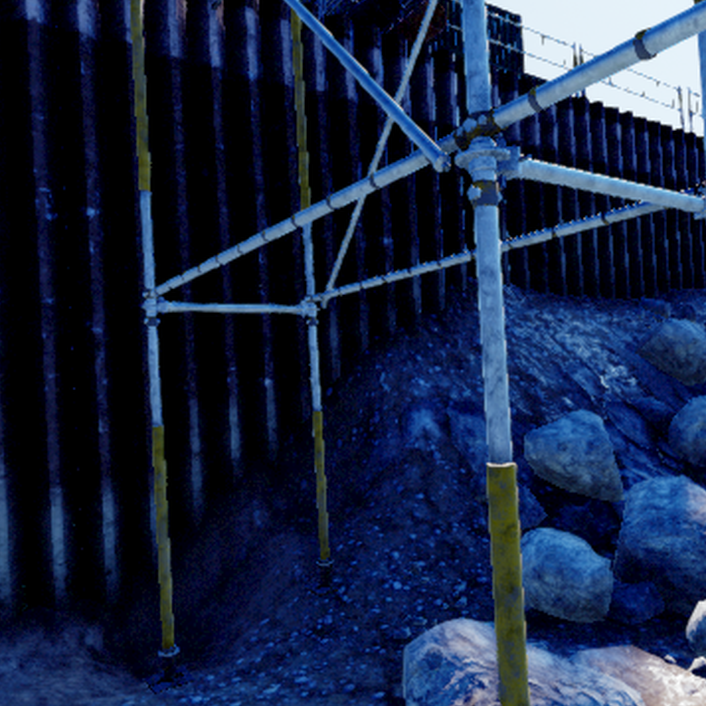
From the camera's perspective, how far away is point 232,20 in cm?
853

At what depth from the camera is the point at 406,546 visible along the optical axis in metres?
6.40

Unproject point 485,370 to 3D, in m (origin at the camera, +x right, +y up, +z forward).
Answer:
(0.44, -0.06, 2.01)

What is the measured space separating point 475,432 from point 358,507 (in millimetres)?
1775

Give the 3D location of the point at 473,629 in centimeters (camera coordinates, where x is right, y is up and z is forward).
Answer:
(69, -155, 347)

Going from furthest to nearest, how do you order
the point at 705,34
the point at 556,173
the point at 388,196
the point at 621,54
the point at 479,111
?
the point at 388,196, the point at 705,34, the point at 556,173, the point at 479,111, the point at 621,54

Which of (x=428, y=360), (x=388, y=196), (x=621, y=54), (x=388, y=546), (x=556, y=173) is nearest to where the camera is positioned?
(x=621, y=54)

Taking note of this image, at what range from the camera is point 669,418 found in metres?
8.36

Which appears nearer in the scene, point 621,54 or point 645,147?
point 621,54

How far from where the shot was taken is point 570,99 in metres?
11.9

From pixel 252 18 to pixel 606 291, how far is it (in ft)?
26.4

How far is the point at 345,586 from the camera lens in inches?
238

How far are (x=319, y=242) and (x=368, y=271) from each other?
931mm

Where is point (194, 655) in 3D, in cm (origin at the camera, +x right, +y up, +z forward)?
(-156, -304, 644)

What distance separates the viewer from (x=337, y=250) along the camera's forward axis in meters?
9.16

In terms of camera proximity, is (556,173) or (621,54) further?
(556,173)

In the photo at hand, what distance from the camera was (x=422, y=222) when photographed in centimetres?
1001

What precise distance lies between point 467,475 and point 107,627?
4213 mm

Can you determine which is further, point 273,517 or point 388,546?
point 273,517

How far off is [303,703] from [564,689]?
216cm

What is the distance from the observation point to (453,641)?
10.8 ft

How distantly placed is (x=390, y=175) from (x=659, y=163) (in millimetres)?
13298

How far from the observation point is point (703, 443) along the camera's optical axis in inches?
310
